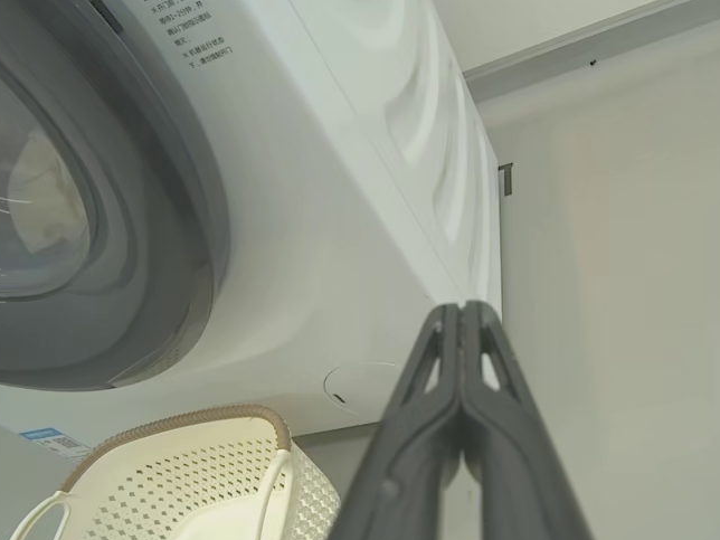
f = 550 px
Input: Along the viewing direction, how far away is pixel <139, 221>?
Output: Looks like 38.3 centimeters.
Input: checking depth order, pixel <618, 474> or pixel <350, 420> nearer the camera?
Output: The closer one is pixel <618, 474>.
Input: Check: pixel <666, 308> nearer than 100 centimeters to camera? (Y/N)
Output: Y
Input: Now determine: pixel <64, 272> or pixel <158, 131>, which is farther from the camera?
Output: pixel <64, 272>
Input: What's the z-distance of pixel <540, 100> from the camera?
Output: Pixel <540, 100> sits about 94.7 centimeters away.
